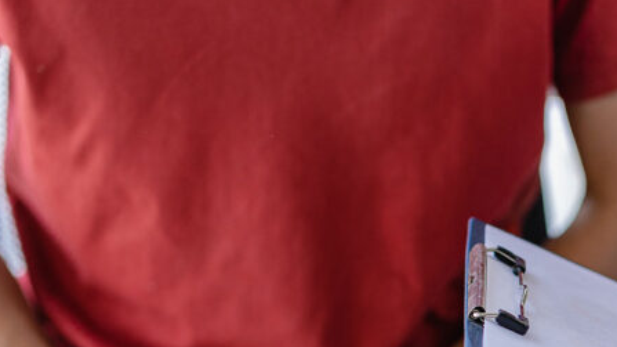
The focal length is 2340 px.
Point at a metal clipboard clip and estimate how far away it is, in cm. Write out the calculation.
Location: (479, 291)
Endpoints: (485, 246), (515, 333)
Apparent span = √((515 - 485)² + (333 - 246)²) = 92 px
Physical span ≈ 4.0 cm
Depth = focal length · physical span / apparent span = 2340 · 4.0 / 92 = 101.7 cm
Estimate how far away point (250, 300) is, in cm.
131.0
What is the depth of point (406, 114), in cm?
128.9
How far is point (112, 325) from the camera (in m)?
1.350
